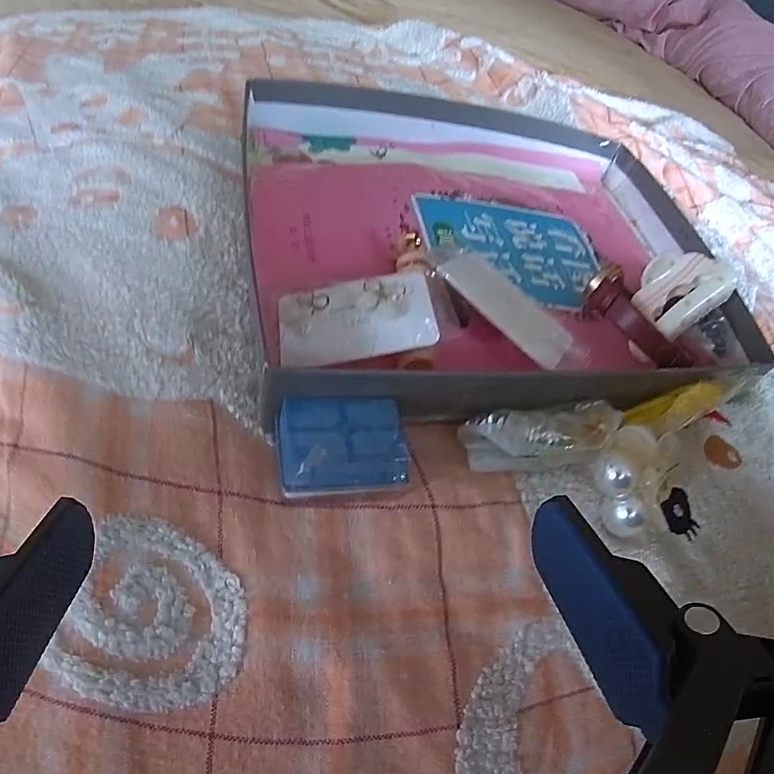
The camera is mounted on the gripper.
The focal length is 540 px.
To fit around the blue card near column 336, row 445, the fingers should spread 4.3 cm.
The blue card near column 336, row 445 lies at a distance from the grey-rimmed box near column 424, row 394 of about 4.1 cm.
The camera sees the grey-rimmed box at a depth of 19.4 cm.
